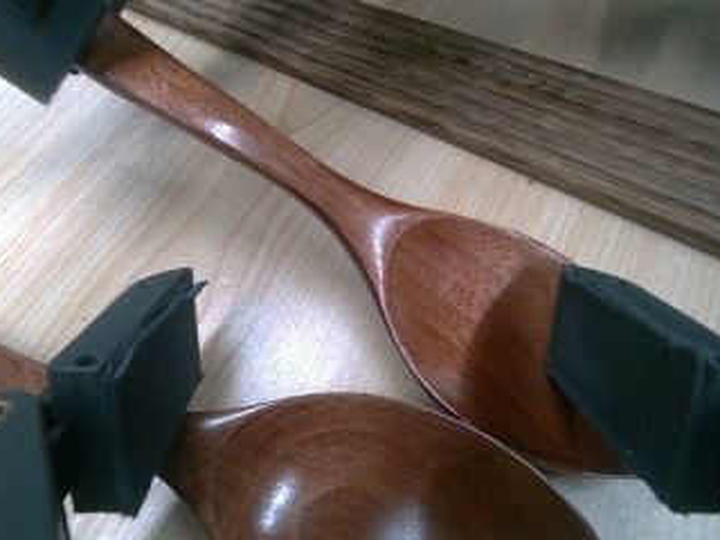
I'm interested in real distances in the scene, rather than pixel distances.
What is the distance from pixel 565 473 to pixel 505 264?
0.128 feet

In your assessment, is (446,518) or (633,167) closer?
(446,518)

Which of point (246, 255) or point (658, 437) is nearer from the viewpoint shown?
point (658, 437)

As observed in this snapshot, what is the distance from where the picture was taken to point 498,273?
98 millimetres

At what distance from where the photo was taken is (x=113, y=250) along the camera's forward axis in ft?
0.386

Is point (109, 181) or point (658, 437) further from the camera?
point (109, 181)

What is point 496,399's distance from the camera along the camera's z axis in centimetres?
9.0

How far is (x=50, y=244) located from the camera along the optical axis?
0.117 metres

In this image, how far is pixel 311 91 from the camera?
0.482 ft

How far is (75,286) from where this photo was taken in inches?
4.43

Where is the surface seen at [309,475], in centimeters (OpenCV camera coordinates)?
(-0.9, 3.7, 8.7)

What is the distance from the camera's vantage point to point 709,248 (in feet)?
0.412

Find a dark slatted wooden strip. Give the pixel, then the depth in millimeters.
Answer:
(523,102), 143 millimeters

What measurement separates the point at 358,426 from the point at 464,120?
0.090 m

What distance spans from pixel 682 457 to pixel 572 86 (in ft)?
0.373

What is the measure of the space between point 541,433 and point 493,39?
12.6 cm

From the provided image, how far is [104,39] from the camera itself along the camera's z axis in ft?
0.340

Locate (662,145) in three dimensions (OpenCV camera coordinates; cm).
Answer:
(8.1, -3.4, 13.7)
